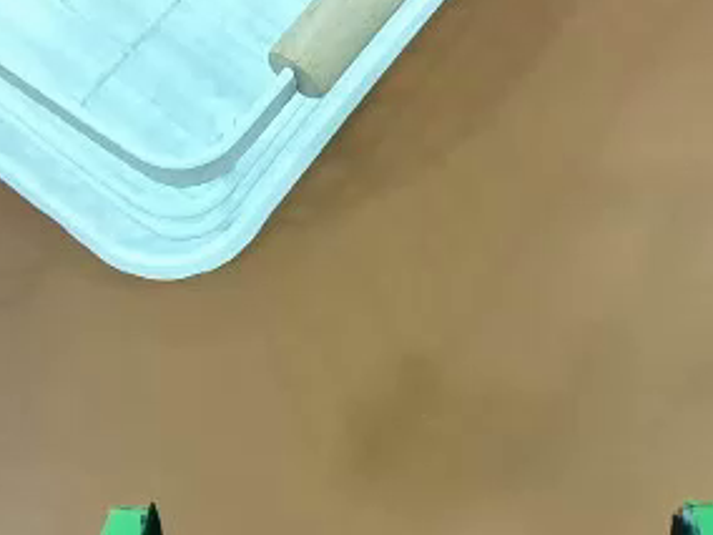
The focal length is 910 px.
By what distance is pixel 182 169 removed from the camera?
11.23 inches

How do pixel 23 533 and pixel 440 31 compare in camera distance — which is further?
pixel 440 31

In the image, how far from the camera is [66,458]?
300 millimetres

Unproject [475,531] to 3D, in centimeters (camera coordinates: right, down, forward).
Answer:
(4.1, 9.2, 30.6)

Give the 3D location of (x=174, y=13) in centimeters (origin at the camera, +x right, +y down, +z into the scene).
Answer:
(-6.5, -8.9, 30.8)

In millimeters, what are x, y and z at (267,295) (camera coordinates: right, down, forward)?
(-31, 9, 313)

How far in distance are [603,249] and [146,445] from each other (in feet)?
0.582

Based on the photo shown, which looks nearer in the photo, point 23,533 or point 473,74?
point 23,533

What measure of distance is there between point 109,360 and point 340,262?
8.7 centimetres

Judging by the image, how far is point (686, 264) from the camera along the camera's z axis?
326 mm

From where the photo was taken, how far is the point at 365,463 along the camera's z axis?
0.307 metres

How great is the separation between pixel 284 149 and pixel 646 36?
0.153 meters

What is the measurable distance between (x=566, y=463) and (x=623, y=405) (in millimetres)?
30

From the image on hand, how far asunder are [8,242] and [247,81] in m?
0.102

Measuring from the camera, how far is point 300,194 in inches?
12.57

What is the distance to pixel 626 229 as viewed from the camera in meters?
0.326

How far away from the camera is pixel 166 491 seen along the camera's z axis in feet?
0.988

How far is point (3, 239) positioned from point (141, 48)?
83mm

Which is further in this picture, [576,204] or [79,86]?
[576,204]

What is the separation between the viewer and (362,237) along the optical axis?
0.319 metres

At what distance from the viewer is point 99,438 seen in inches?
11.88
